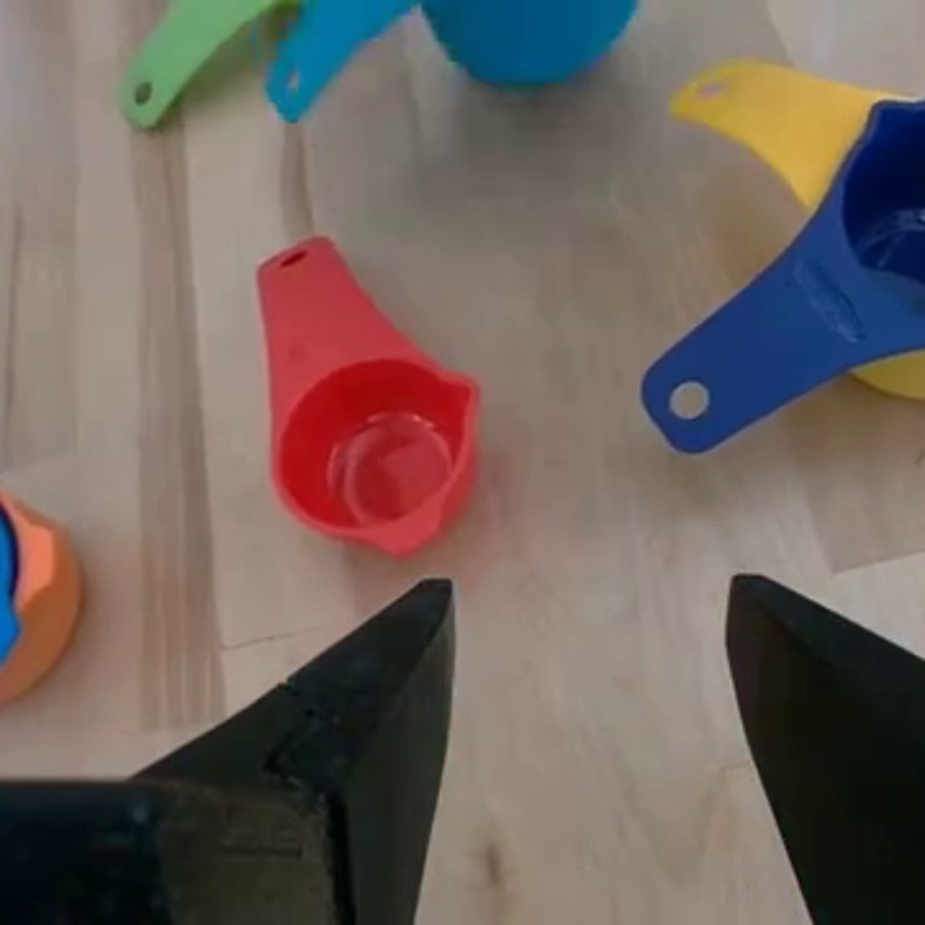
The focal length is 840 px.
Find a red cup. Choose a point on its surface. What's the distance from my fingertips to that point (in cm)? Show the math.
Where the fingertips would meet: at (589, 612), depth ~ 10.9 cm
Red cup: at (376, 414), depth ~ 26.2 cm
Ahead = object depth - fingertip depth = 26.2 - 10.9 = 15.3 cm
Right of the fingertips ~ -5.2 cm
Down from the fingertips ~ -3.6 cm
Distance = sqrt(ahead**2 + right**2 + down**2) = sqrt(15.3**2 + (-5.2)**2 + (-3.6)**2) = 16.6 cm
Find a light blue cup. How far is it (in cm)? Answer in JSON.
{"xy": [522, 42], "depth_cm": 27.2}
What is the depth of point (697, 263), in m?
0.280
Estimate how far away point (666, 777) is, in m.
0.227
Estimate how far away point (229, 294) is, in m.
0.299
